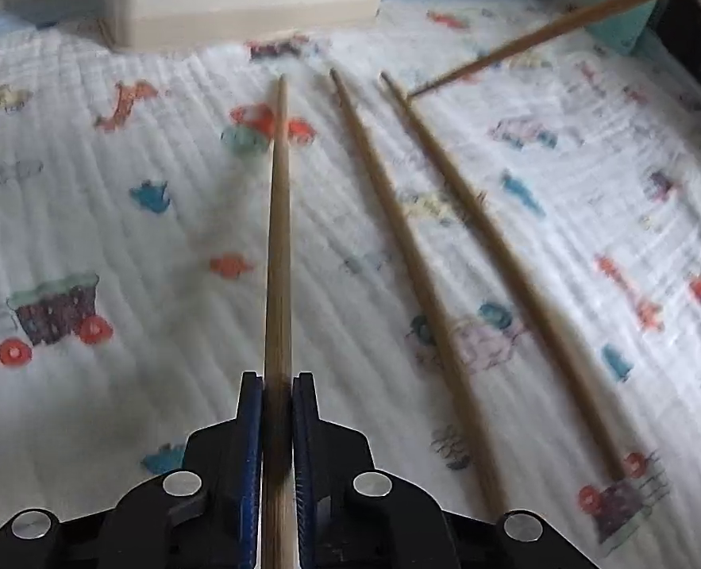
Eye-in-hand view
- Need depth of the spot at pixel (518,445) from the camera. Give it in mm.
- 161mm.
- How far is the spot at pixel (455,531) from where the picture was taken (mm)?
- 76mm.
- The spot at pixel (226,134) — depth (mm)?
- 211mm.
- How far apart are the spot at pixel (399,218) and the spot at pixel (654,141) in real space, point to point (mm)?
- 295mm.
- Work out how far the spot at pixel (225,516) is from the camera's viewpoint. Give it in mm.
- 73mm.
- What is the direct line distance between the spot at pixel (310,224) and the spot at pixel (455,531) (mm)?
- 139mm.
